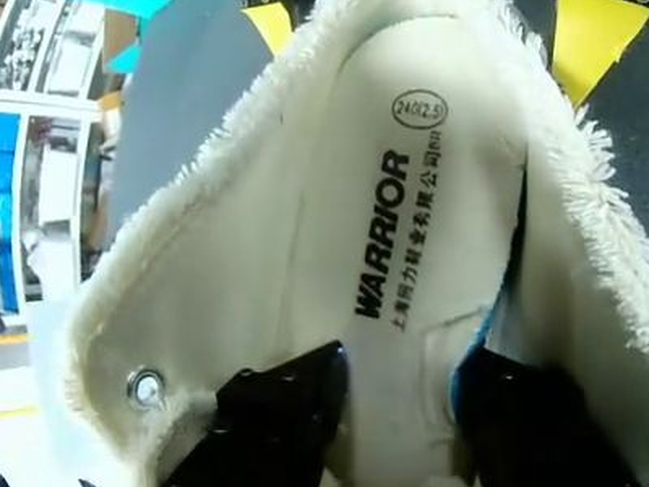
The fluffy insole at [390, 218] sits 3.7 inches from the camera.
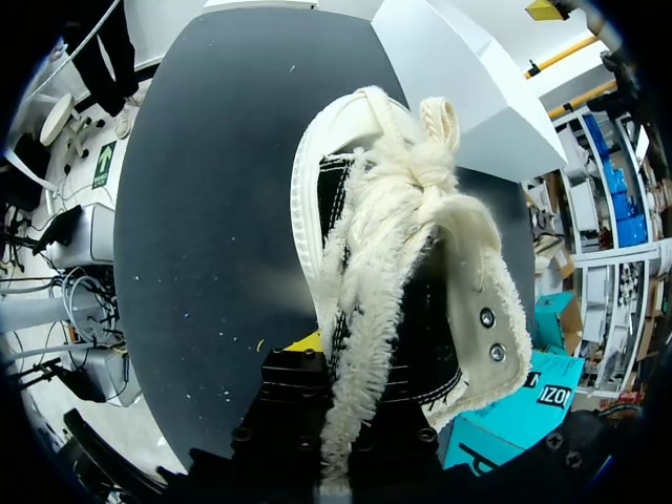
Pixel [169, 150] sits 6.4 inches from the camera.
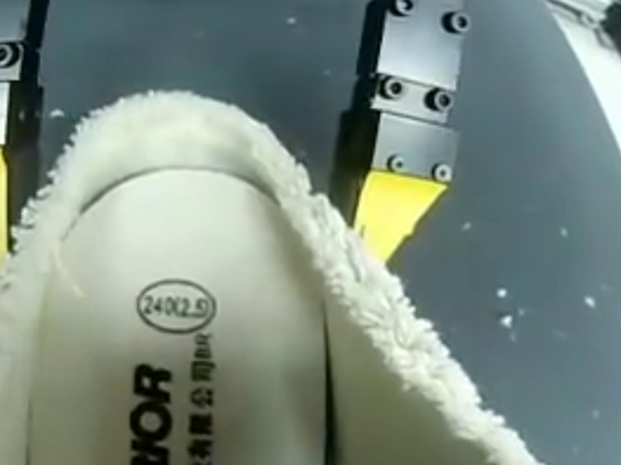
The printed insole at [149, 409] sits 3.8 inches from the camera.
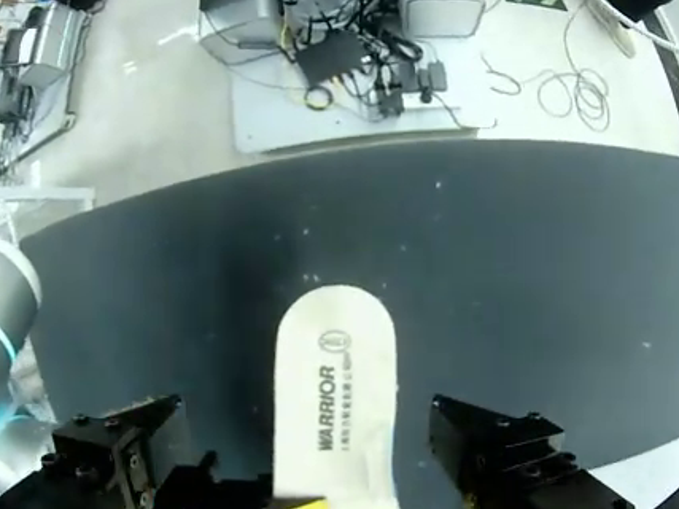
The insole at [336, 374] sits 6.8 inches from the camera.
